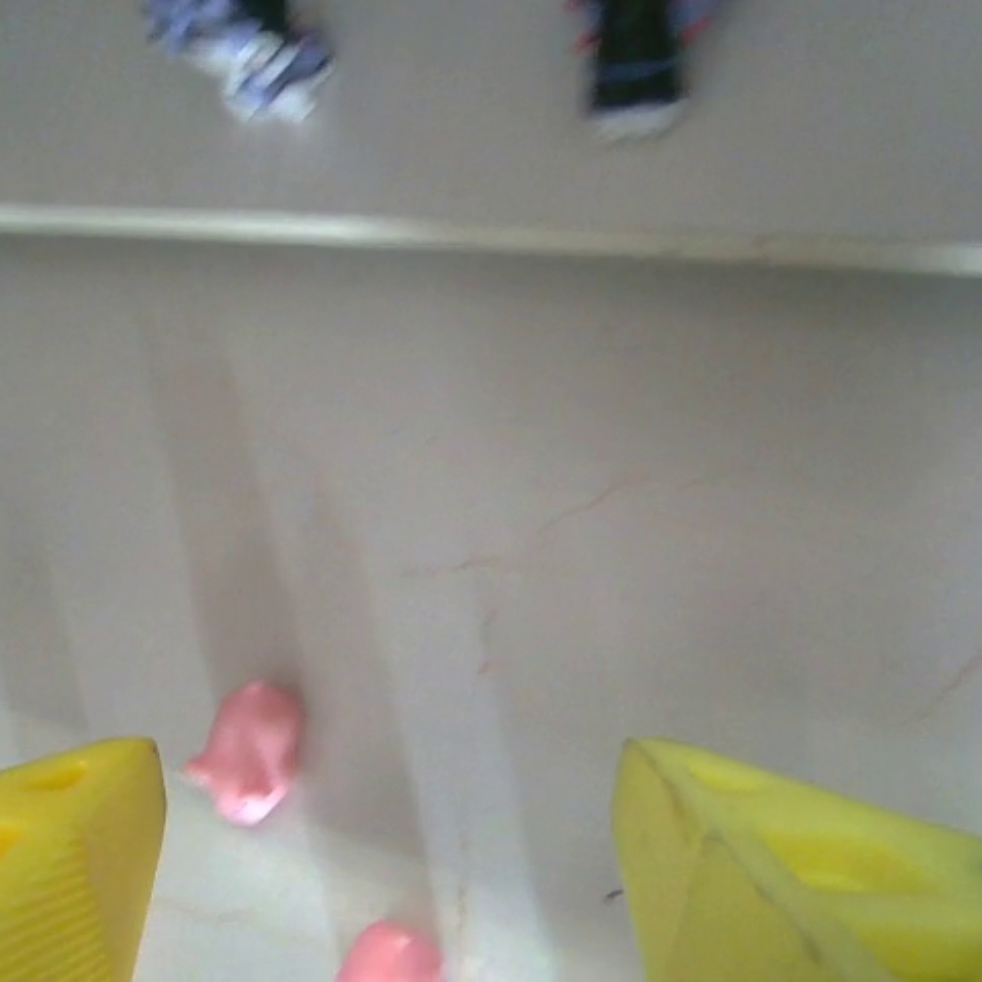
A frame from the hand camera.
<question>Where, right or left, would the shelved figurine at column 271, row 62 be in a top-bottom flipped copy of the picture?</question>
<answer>Left.</answer>
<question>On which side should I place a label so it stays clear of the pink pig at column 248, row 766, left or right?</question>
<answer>Right.</answer>
